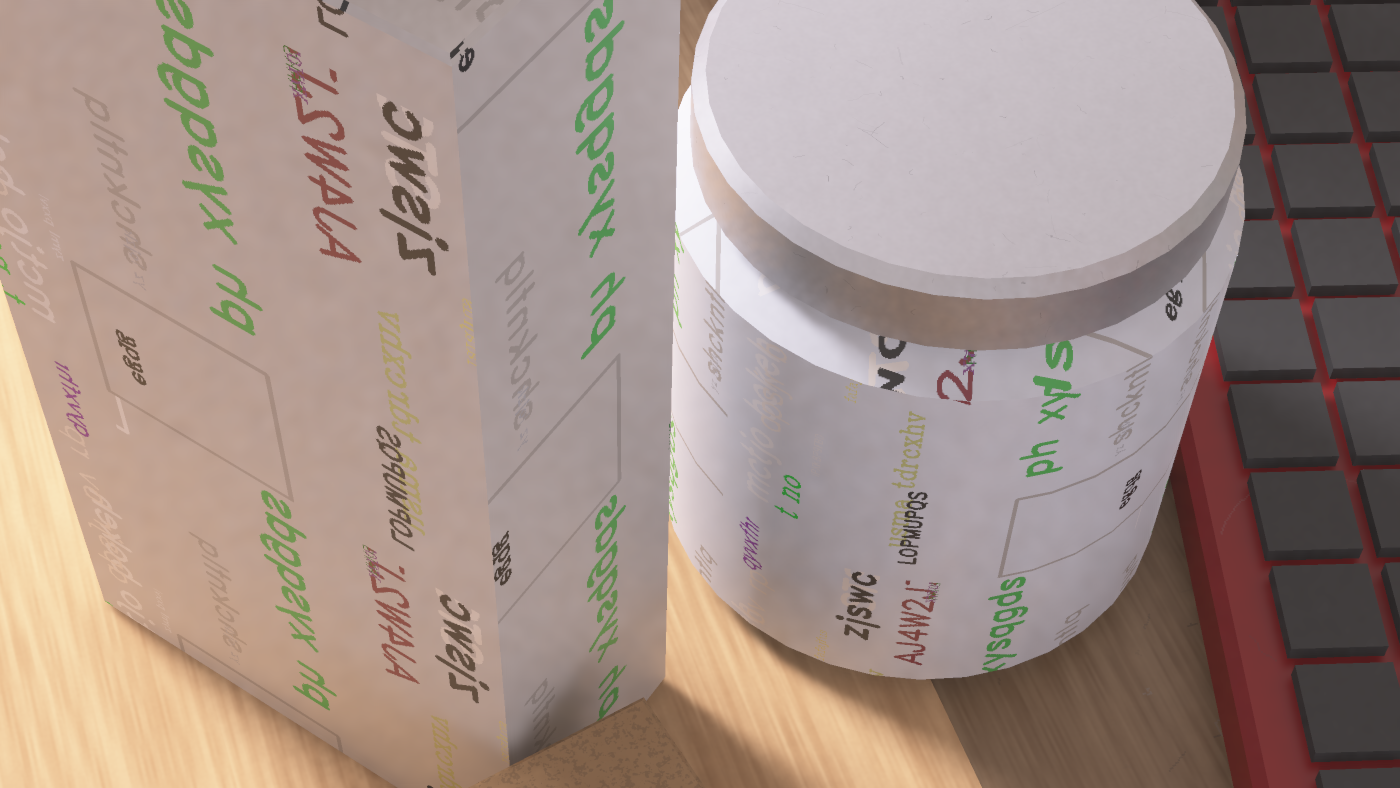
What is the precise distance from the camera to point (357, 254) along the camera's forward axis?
273mm

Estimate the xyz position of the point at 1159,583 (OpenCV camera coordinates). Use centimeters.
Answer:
(7.9, 3.3, 41.2)

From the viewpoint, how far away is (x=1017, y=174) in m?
0.331

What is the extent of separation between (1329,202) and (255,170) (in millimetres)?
241

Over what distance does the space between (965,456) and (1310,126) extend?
152 millimetres

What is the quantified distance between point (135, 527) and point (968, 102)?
0.144 meters

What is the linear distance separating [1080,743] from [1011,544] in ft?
0.160

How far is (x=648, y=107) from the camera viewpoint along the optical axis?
0.282m

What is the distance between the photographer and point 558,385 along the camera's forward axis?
0.298m

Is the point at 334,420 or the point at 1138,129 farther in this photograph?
the point at 1138,129

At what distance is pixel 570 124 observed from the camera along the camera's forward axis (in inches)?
10.46

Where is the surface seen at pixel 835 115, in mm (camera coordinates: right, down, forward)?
(19, -39, 337)

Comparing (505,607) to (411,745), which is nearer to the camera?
(505,607)

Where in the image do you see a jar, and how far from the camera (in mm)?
(942, 312), 322 mm

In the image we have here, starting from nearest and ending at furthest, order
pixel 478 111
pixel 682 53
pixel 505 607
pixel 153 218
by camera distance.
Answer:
pixel 478 111 < pixel 153 218 < pixel 505 607 < pixel 682 53

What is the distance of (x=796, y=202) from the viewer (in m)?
0.326

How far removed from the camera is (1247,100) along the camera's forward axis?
0.464 m

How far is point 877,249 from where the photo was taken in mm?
322
